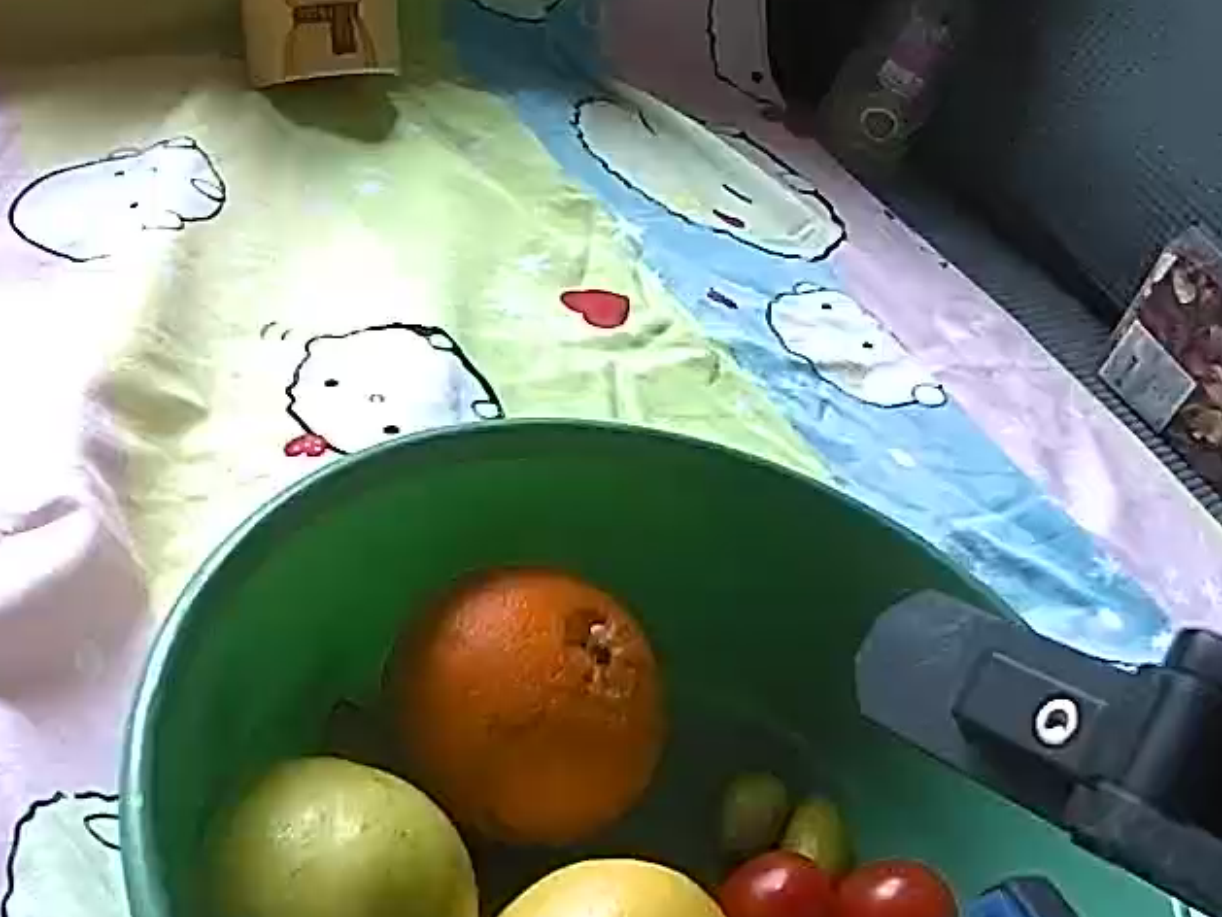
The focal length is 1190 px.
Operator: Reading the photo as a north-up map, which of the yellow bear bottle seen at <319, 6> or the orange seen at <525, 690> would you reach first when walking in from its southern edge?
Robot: the orange
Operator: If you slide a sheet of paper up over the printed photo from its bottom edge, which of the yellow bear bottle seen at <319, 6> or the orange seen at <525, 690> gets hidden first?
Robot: the orange
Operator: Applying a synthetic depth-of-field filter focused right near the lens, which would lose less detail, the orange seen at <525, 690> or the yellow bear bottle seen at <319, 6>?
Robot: the orange
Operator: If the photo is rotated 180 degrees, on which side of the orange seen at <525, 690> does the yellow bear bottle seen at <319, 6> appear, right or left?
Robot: right
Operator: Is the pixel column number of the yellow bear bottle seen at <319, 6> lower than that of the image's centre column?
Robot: yes
